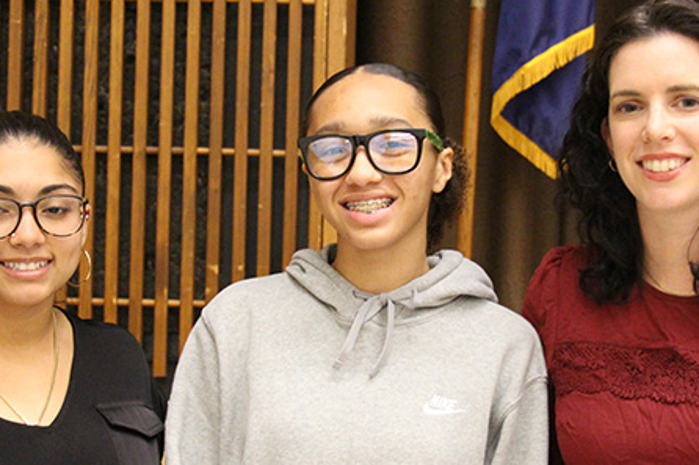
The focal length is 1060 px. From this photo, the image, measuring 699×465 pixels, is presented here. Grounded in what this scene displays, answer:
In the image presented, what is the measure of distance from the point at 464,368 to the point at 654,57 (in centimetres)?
54

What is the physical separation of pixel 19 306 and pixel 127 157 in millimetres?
1570

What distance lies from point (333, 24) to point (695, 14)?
1679 millimetres

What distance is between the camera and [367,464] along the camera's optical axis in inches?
58.1

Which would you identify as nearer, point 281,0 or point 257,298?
point 257,298

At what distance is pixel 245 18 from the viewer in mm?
3112

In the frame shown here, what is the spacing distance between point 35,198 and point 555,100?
2.13 m

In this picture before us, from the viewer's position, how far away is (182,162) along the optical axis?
3.19 meters

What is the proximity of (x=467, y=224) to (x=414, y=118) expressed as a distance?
1634mm

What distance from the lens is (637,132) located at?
5.12 feet

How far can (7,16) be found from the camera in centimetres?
321

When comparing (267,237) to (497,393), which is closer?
(497,393)

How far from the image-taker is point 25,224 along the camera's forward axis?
5.34 ft

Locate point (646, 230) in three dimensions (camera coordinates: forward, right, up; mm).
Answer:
(1638, 463, 2)

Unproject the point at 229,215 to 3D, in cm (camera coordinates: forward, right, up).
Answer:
(317, -36, 5)

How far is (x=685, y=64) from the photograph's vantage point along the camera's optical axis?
5.06 feet

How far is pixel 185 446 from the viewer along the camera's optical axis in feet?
5.21

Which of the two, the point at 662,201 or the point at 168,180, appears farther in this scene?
the point at 168,180

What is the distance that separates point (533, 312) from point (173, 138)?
65.9 inches

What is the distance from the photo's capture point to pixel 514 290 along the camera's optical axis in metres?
3.68

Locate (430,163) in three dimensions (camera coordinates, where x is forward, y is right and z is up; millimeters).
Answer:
(1672, 128, 109)
